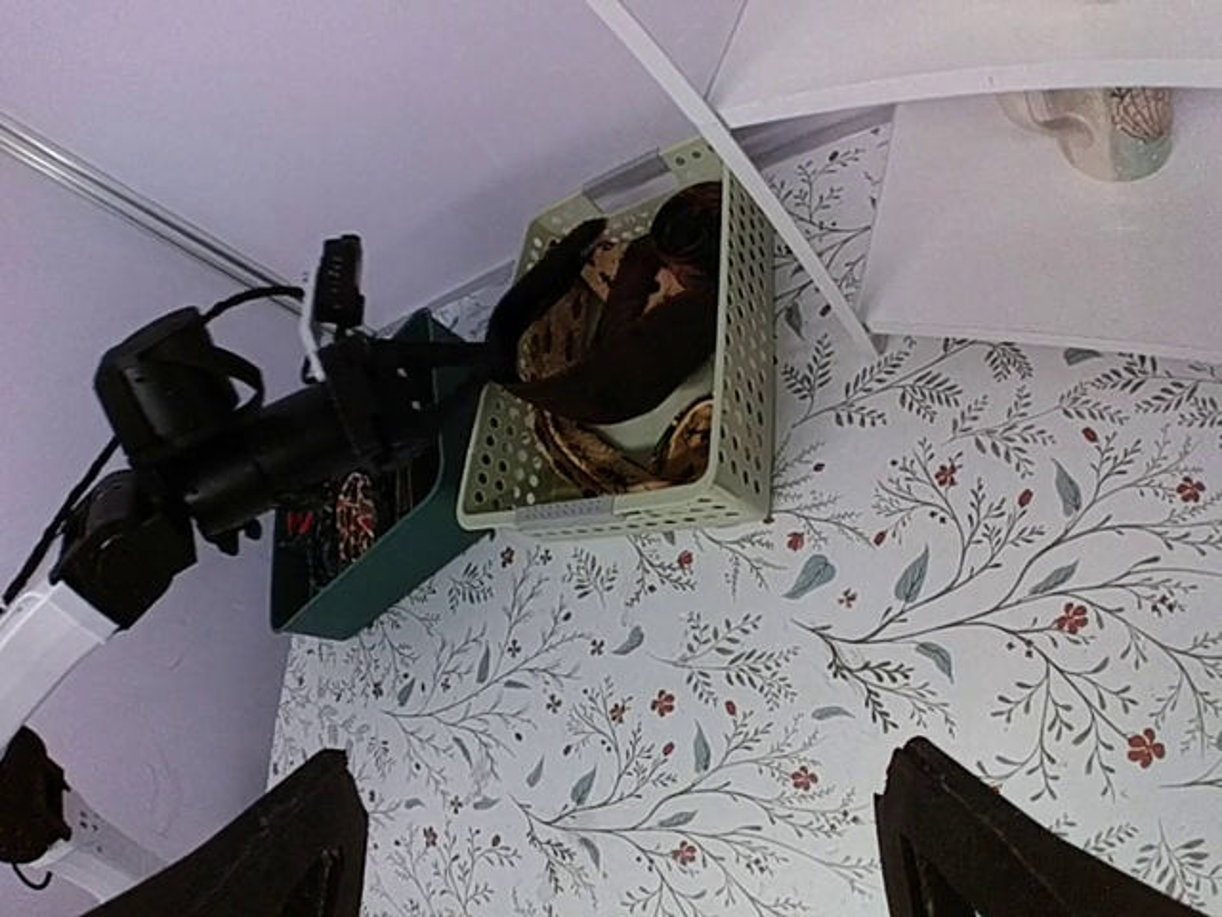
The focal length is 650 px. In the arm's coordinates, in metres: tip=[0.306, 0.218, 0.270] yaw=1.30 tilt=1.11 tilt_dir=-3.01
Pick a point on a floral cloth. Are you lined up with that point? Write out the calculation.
Floral cloth: at (652, 725)
Spot straight below the gripper: (946, 761)
Gap right in the picture ≈ -0.177 m
Gap up in the picture ≈ 0.045 m
Picture right, in the arm's axes = (cos(yaw), sin(yaw)) = (cos(1.30), sin(1.30)) = (0.267, 0.964)
Picture up, in the arm's axes = (-sin(yaw), cos(yaw)) = (-0.964, 0.267)
Move = gap right × picture right + gap up × picture up = -0.177 × (0.267, 0.964) + 0.045 × (-0.964, 0.267) = (-0.091, -0.159) m
New position = tip + move = (0.306, 0.218) + (-0.091, -0.159) = (0.215, 0.059) m
Length of the move = √((-0.091)² + (-0.159)²) = 0.183 m
Lined up (within 0.02 m)? 0.183 ≥ 0.02, so no
